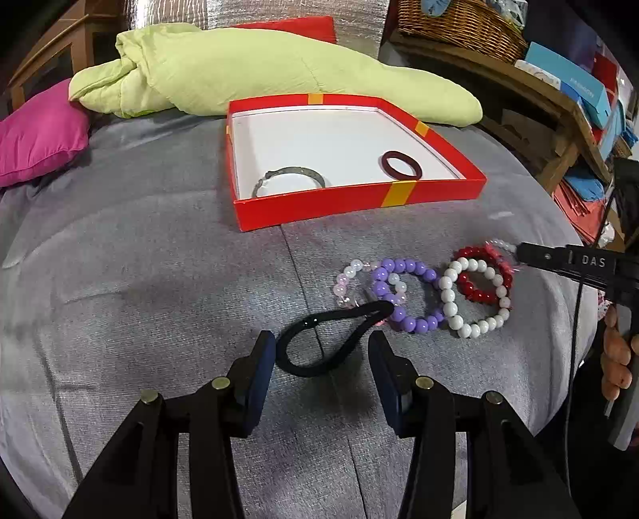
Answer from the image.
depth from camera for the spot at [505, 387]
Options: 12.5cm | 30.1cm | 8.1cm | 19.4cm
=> 12.5cm
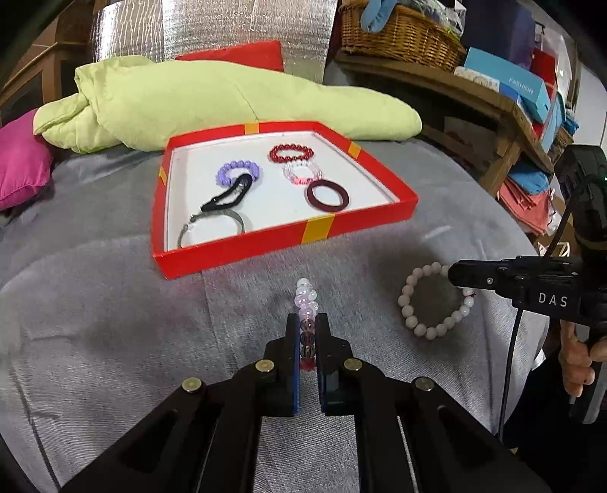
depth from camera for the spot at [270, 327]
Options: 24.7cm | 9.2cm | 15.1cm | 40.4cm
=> 15.1cm
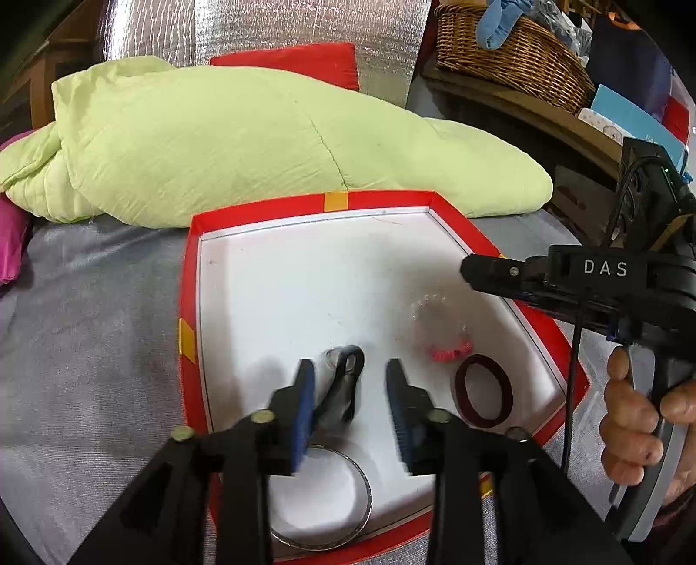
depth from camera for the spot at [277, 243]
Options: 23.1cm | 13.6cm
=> 23.1cm
